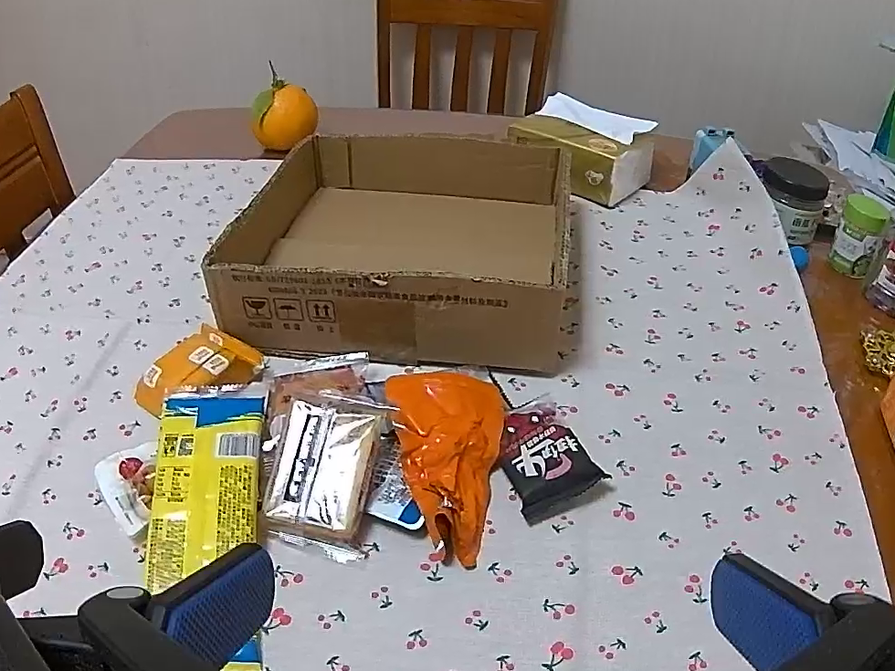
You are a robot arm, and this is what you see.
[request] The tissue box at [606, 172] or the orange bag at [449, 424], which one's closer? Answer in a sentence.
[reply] Comparing the orange bag at [449, 424] with the tissue box at [606, 172], the nearer to the camera is the orange bag.
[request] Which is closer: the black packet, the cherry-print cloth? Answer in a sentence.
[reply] Measured from the camera, the closer of the black packet and the cherry-print cloth is the black packet.
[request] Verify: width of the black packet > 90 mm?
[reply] No.
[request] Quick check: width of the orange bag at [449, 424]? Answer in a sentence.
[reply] In reality, the orange bag at [449, 424] is 57 mm wide.
